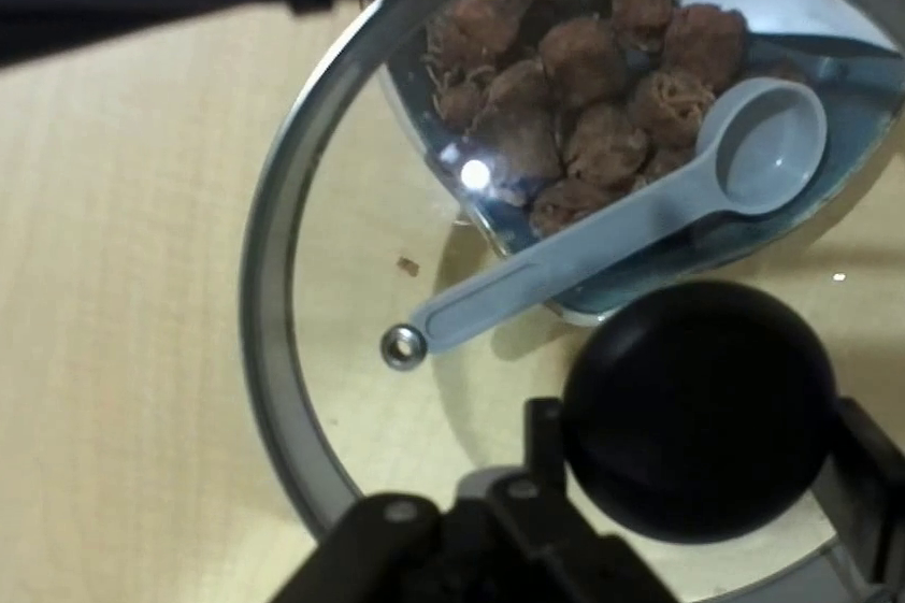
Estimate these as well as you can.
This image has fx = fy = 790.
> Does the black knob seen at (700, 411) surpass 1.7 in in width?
Yes
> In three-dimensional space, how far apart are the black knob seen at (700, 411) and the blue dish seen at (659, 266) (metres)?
About 0.139 m
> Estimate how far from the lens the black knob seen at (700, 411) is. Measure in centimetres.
About 14.8 cm
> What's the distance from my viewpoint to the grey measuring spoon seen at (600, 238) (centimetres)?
About 26.2 cm
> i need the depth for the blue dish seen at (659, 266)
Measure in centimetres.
About 27.9 cm
